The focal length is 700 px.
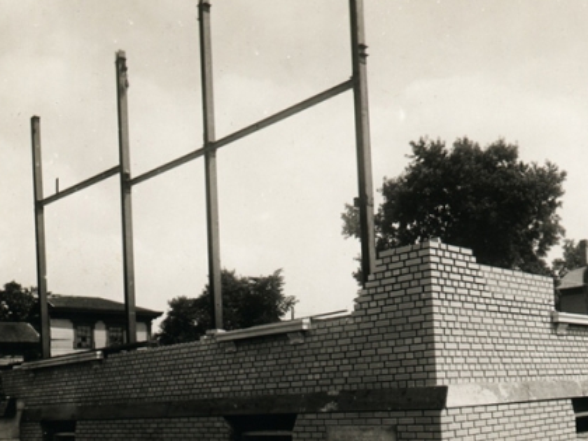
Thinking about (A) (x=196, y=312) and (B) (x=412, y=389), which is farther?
(A) (x=196, y=312)

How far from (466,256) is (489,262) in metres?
35.3

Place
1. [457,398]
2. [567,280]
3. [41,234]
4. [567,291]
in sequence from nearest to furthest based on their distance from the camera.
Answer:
[457,398] < [41,234] < [567,291] < [567,280]

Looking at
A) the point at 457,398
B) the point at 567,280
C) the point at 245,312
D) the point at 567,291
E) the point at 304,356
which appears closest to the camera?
the point at 457,398

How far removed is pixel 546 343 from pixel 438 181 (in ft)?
112

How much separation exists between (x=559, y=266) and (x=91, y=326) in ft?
117

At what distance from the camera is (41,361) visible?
14.2 metres

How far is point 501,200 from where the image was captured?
41.0m

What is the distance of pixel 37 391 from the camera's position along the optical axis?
46.8 feet

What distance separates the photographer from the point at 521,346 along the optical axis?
829 centimetres

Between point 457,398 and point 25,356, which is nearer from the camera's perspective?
point 457,398

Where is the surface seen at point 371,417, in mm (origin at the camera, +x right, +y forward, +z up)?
(855, 7586, -2171)

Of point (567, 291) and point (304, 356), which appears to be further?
point (567, 291)

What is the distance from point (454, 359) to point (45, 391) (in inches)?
375

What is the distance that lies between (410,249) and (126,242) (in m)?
8.30

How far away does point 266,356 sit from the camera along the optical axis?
908 cm

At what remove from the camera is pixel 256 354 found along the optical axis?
9232 mm

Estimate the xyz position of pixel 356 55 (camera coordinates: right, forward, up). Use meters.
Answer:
(0.80, 8.91, 2.11)

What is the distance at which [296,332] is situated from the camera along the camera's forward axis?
8.60 meters

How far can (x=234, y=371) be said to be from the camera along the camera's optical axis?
9.54m

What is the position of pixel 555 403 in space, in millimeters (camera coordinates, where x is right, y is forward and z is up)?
(3325, 8607, -2339)

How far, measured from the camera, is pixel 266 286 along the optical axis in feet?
193

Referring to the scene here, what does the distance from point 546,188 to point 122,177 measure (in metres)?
32.9
